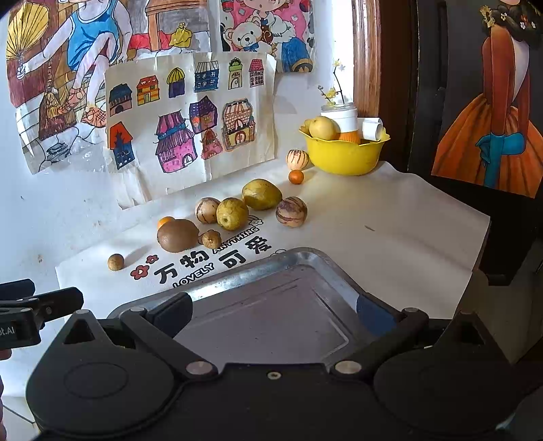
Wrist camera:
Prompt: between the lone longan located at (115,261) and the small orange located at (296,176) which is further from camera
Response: the small orange

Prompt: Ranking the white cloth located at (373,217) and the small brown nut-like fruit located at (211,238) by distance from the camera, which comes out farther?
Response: the white cloth

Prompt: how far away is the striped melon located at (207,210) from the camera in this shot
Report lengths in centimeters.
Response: 42.1cm

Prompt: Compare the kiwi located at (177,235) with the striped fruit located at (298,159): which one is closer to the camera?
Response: the kiwi

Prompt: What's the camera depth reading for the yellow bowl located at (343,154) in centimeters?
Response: 49.7cm

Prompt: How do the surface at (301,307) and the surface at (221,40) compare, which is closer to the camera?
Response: the surface at (301,307)

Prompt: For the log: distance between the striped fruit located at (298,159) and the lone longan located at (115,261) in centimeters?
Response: 43.8cm

